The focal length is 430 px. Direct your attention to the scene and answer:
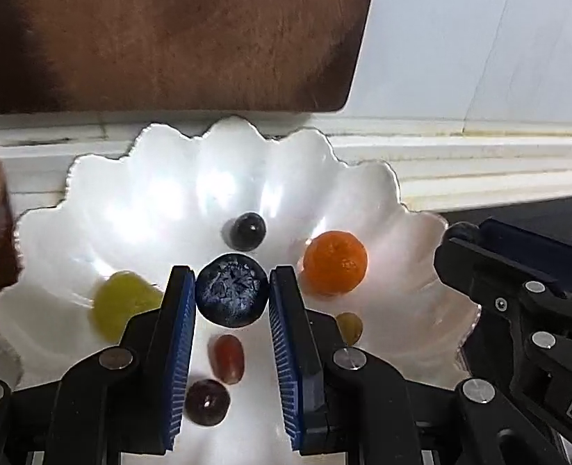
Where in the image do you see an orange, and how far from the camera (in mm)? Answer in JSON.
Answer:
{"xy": [336, 262], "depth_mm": 290}

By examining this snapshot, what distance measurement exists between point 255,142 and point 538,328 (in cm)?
26.3

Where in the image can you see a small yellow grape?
[349, 327]

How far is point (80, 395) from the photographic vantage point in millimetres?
67

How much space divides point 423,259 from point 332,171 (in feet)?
0.325

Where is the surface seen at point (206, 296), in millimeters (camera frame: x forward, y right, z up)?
(118, -22, -18)

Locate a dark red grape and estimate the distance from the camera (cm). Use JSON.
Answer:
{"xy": [207, 403], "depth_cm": 22.5}

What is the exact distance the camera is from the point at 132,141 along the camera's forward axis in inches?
12.92

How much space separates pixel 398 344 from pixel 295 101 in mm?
183

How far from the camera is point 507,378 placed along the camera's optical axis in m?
0.285

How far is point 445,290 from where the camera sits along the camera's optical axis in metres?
0.267

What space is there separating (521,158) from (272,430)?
0.393 metres

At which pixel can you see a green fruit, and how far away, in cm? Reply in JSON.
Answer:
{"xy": [126, 302], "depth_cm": 23.2}

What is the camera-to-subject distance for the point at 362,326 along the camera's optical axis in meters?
0.281

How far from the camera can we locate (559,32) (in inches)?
12.84

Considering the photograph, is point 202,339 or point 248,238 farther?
point 248,238

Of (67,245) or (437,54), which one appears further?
(437,54)

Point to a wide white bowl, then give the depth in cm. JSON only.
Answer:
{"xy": [418, 254], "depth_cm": 29.4}

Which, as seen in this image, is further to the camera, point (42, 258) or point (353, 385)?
point (42, 258)

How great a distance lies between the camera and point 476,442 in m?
0.061

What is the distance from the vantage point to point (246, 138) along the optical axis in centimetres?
32.9

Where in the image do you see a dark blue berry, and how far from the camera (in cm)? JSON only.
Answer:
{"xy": [231, 290], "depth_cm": 11.9}

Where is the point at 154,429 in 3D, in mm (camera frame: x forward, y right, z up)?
(70, -23, -37)
